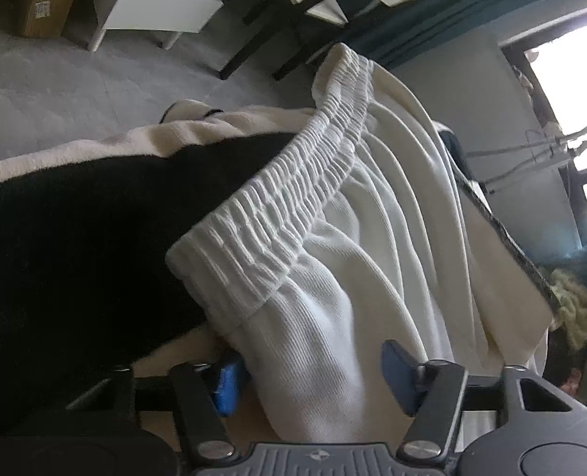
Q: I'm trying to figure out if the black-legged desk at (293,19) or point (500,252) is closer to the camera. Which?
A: Point (500,252).
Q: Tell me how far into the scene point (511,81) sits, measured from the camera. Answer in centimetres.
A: 138.4 centimetres.
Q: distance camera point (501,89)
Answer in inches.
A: 55.9 inches.
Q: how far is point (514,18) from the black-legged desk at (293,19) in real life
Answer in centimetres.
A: 115.6 centimetres.
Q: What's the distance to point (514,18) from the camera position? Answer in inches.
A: 49.7 inches.
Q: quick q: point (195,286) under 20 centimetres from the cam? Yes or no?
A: Yes.
